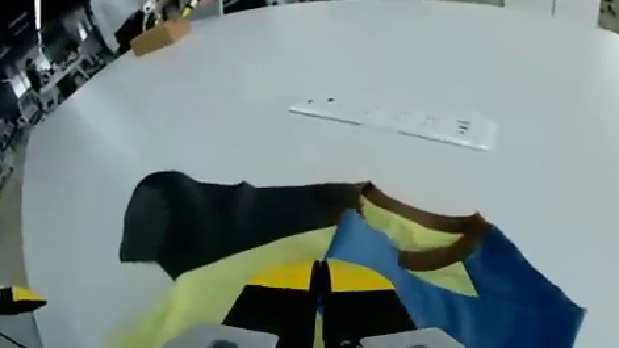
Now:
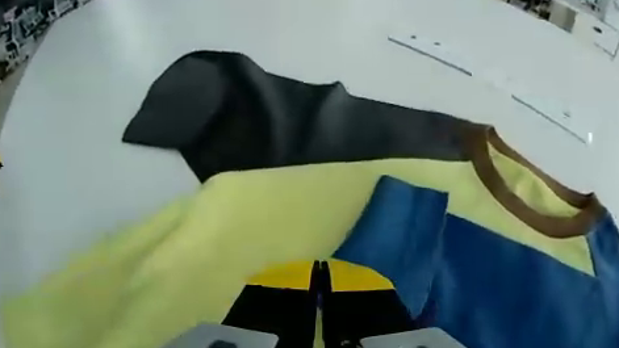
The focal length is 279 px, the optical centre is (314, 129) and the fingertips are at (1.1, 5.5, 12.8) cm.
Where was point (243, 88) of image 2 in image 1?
[183, 203]
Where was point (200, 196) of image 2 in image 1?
[175, 291]
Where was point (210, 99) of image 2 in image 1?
[164, 216]
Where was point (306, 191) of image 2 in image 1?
[238, 274]
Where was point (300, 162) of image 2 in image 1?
[228, 253]
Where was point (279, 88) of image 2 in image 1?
[206, 195]
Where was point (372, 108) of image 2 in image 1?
[272, 195]
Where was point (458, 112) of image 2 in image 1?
[342, 174]
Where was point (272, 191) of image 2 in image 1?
[217, 279]
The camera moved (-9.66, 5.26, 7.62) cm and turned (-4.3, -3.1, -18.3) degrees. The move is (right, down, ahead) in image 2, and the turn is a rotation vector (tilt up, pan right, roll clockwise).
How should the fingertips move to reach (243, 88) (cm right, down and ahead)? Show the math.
Same point in image 1: (183, 203)
Lens distortion: too large to triangulate
Estimated depth ≈ 24.1 cm
Right of the camera ≈ -6.3 cm
Down from the camera ≈ -3.6 cm
Offset = (right, down, depth) - fingertips = (-6.3, -3.6, 24.1) - (1.1, 5.5, 12.8) = (-7.4, -9.1, 11.3) cm
Between the fingers? no
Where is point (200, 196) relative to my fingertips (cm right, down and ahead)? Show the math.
Same point in image 1: (175, 291)
Lens distortion: too large to triangulate
Estimated depth ≈ 15.9 cm
Right of the camera ≈ -7.1 cm
Down from the camera ≈ 4.2 cm
Offset = (right, down, depth) - fingertips = (-7.1, 4.2, 15.9) - (1.1, 5.5, 12.8) = (-8.2, -1.3, 3.1) cm
Between the fingers? no
